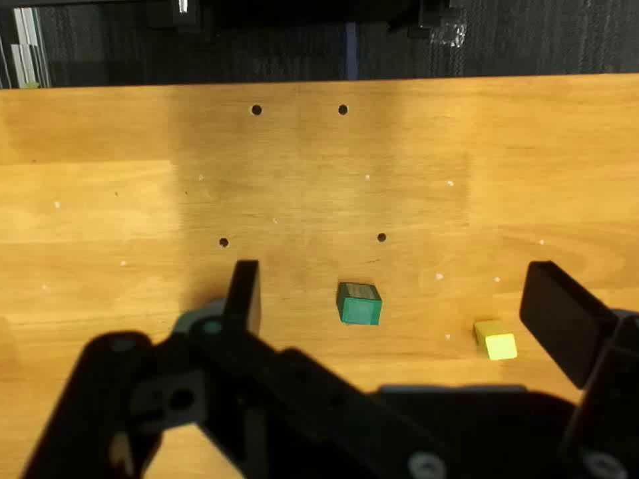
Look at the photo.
Give the depth of point [558, 285] relative to the camera. No need to be exact. -> roughly 144 mm
quick q: point [166, 444] farther from cam than point [167, 365]? True or false? -> true
How far away does point [73, 282] sit from the point where this was shot? No need to be exact. -> roughly 497 mm
In this picture, how far from the camera is point [505, 370]? No need to be exact. -> roughly 547 mm
Work out how far point [522, 163] is from the camera's viewpoint. No need to be exact. -> roughly 494 mm
I want to know how far point [143, 220] is from the camera. No need to be exact. -> roughly 480 mm
